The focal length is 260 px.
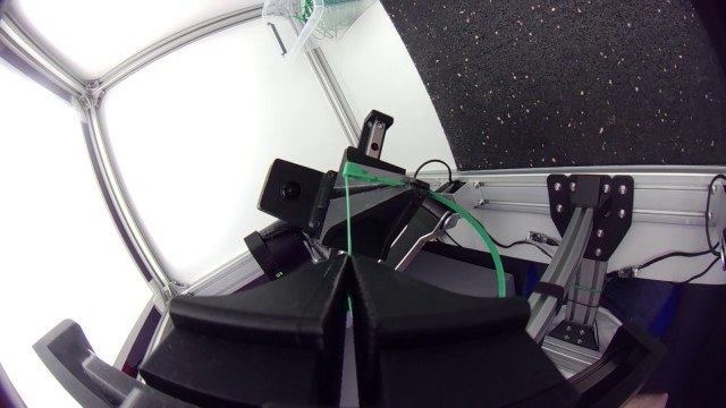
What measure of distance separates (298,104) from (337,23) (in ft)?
1.039

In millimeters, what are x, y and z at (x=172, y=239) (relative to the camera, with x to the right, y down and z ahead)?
(-529, 143, 619)

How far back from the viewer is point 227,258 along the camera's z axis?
69.7cm

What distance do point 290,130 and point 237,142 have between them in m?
0.170

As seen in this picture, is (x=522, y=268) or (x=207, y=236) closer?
(x=207, y=236)

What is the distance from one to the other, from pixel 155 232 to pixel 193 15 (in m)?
0.659

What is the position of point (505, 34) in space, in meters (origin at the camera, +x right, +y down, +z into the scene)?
(0.233, -0.239, 0.288)

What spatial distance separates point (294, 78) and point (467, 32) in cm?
57.8

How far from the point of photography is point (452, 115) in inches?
18.66

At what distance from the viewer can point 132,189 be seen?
0.554 meters

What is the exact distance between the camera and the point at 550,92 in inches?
10.90

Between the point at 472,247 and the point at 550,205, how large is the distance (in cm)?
32.3

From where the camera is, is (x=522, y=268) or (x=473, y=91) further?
(x=522, y=268)

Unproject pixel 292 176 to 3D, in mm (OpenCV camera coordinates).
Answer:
(-54, -13, 226)

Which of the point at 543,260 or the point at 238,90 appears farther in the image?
the point at 238,90

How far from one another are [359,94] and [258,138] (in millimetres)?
328

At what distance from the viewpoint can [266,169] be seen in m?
0.744

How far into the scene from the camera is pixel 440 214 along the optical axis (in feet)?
1.455

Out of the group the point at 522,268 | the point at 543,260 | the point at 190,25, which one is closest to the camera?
the point at 543,260

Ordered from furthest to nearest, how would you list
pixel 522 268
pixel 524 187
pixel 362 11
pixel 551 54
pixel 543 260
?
pixel 522 268
pixel 362 11
pixel 543 260
pixel 524 187
pixel 551 54

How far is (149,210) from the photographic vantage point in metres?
0.582

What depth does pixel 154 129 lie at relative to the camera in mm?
579

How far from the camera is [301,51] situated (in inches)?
23.78
